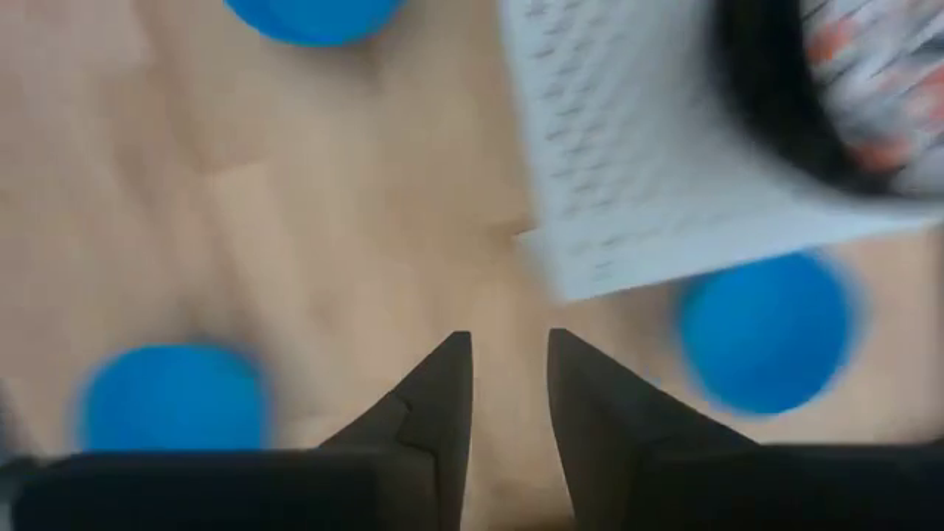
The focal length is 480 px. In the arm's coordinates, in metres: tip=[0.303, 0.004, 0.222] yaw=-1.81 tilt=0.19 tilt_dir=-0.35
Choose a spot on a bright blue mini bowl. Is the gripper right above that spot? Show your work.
Bright blue mini bowl: at (174, 397)
Going straight down, the gripper lands at: (476, 239)
Error right in the picture ~ -0.223 m
Error up in the picture ~ -0.116 m
Picture right, in the arm's axes = (cos(yaw), sin(yaw)) = (cos(-1.81), sin(-1.81)) = (-0.237, -0.972)
Picture up, in the arm's axes = (-sin(yaw), cos(yaw)) = (0.972, -0.237)
Move = error right * picture right + error up * picture up = -0.223 * (-0.237, -0.972) + (-0.116) * (0.972, -0.237) = (-0.060, 0.244) m
New position = tip + move = (0.303, 0.004) + (-0.060, 0.244) = (0.243, 0.248) m
Length of the move = sqrt((-0.060)**2 + 0.244**2) = 0.251 m
Lined up (within 0.02 m)? 0.251 >= 0.02, so no
